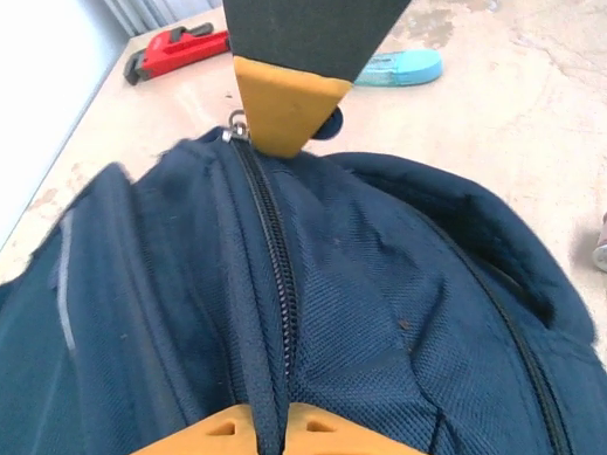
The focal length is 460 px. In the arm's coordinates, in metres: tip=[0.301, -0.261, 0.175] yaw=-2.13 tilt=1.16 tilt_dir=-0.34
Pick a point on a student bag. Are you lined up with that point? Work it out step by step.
Student bag: pixel (399, 298)
Going straight down, the gripper lands at: (269, 425)
Gap right in the image ≈ 0.028 m
Gap up in the image ≈ 0.035 m
Image right, in the arm's axes = (cos(yaw), sin(yaw)) = (cos(-2.13), sin(-2.13)) = (-0.531, -0.848)
Image up, in the arm's axes = (-sin(yaw), cos(yaw)) = (0.848, -0.531)
Move = gap right × image right + gap up × image up = 0.028 × (-0.531, -0.848) + 0.035 × (0.848, -0.531) = (0.015, -0.042) m
New position = tip + move = (0.301, -0.261) + (0.015, -0.042) = (0.316, -0.303) m
Length of the move = √(0.015² + (-0.042)²) = 0.045 m
Lined up (within 0.02 m)? 0.045 ≥ 0.02, so no
